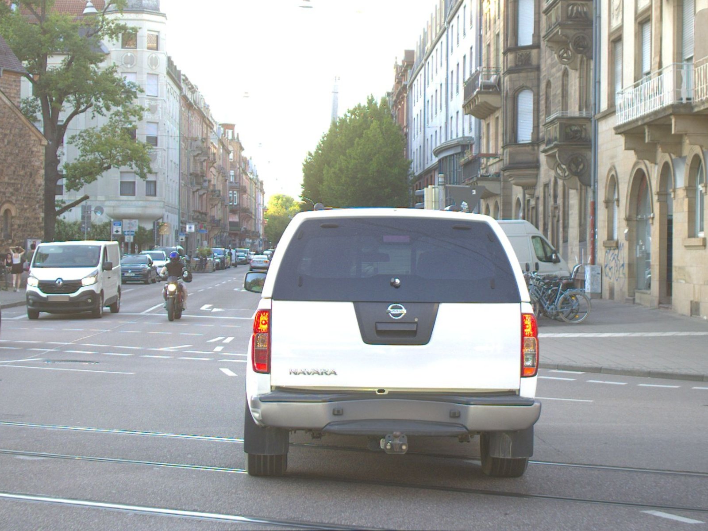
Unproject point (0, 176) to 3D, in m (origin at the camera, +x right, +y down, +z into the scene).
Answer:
(-16.70, -4.15, 71.38)

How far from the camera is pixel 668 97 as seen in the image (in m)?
33.6

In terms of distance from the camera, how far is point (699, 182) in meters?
34.2

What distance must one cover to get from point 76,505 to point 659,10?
32364 mm

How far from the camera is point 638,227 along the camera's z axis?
41.1m

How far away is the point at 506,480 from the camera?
31.3ft

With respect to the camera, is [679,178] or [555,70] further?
[555,70]

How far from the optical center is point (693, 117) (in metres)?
32.1

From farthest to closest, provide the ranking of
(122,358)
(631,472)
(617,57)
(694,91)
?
(617,57), (694,91), (122,358), (631,472)

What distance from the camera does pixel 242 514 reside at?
887 cm

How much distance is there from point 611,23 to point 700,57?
9664mm

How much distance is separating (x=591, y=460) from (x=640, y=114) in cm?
2681

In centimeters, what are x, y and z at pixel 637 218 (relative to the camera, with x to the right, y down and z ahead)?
(767, -127, 4116)

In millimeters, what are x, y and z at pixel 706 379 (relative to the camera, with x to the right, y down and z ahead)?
(4930, 1589, 21297)

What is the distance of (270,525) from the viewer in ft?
28.1

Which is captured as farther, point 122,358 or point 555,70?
point 555,70

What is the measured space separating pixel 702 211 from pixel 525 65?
23787 mm

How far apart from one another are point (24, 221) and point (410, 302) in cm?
6675

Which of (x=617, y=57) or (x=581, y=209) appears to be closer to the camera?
(x=617, y=57)

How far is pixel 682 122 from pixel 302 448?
25.3m

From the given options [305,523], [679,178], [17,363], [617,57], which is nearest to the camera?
[305,523]

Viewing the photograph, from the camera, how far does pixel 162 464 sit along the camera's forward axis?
10897 millimetres

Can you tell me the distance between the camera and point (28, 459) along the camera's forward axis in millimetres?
11048
